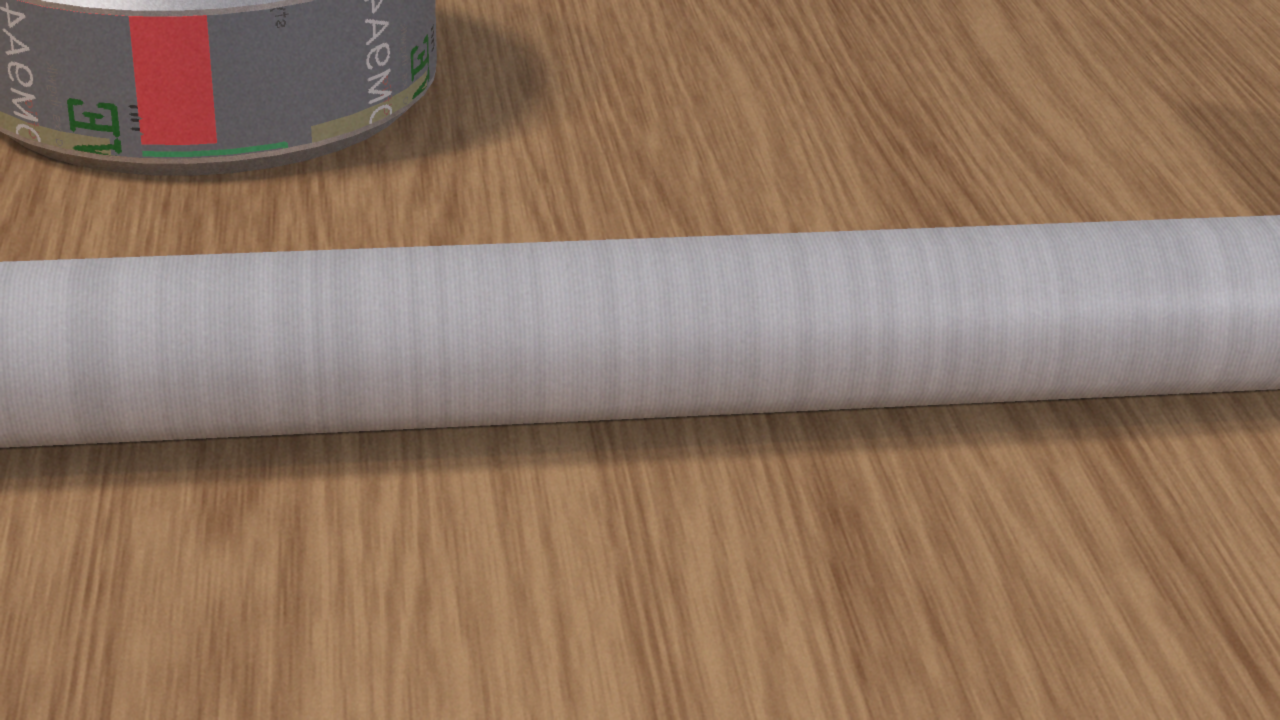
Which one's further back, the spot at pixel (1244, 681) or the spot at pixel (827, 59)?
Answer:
The spot at pixel (827, 59).
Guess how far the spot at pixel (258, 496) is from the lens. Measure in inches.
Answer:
About 11.3 inches.
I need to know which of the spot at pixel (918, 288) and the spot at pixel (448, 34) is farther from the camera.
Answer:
The spot at pixel (448, 34).
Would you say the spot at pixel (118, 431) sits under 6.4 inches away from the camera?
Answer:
No.
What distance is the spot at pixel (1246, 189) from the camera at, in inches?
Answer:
About 14.9 inches.
